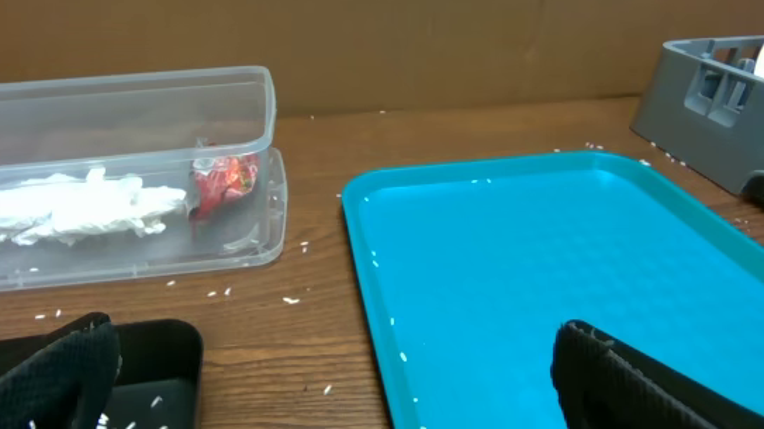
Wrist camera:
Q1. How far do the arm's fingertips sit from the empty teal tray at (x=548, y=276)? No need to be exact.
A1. ~29 centimetres.

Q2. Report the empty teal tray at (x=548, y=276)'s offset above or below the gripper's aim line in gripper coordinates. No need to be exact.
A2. Down 14 centimetres.

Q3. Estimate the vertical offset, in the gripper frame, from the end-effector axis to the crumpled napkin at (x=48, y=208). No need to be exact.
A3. Down 10 centimetres.

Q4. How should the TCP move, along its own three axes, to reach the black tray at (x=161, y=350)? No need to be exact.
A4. Left 10 centimetres / down 13 centimetres / forward 12 centimetres.

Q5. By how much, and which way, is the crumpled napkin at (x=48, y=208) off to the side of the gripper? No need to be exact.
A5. Left 21 centimetres.

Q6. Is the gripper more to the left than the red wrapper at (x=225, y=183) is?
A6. No.

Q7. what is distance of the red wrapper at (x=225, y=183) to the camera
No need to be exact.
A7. ~34 centimetres.

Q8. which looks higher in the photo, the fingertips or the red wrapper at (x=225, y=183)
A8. The red wrapper at (x=225, y=183).

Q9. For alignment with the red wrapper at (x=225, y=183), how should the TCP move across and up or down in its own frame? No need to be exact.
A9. Left 8 centimetres / down 8 centimetres.

